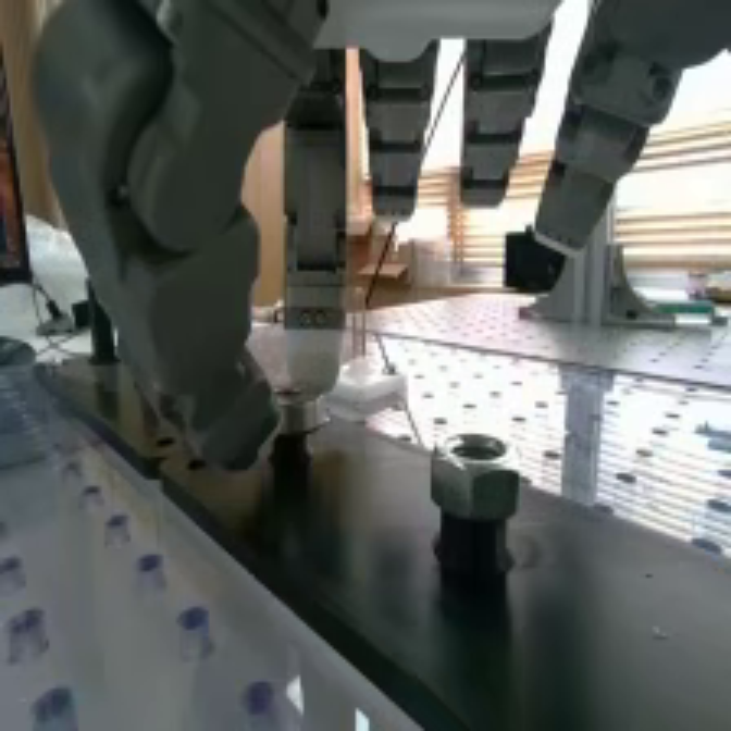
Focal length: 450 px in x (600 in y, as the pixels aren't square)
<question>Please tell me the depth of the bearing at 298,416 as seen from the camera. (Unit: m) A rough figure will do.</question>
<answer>0.14 metres</answer>
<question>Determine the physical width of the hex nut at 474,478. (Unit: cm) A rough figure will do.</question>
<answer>2 centimetres</answer>
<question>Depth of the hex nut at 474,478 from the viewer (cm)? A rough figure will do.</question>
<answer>9 centimetres</answer>
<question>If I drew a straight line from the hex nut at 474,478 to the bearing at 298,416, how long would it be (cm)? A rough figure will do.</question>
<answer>7 centimetres</answer>
